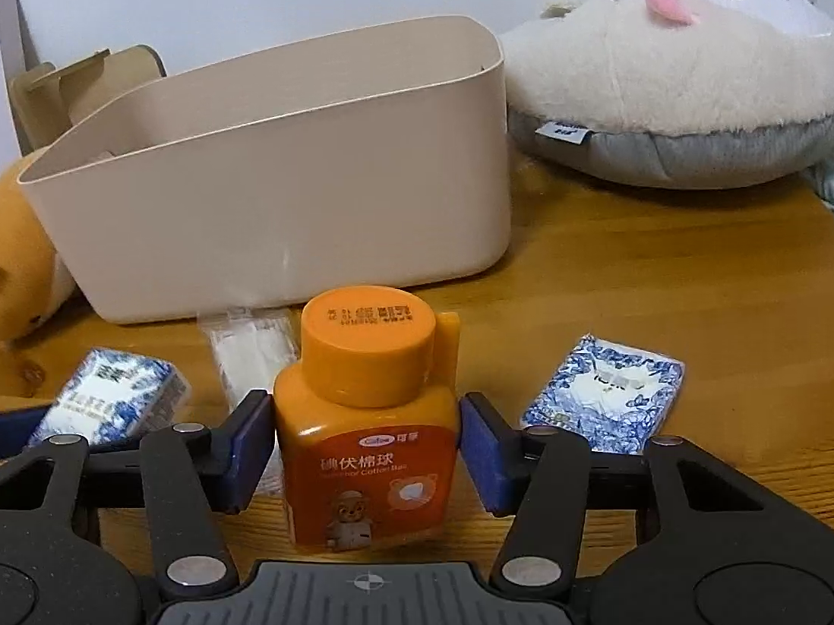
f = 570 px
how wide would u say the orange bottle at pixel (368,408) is 4.2cm.
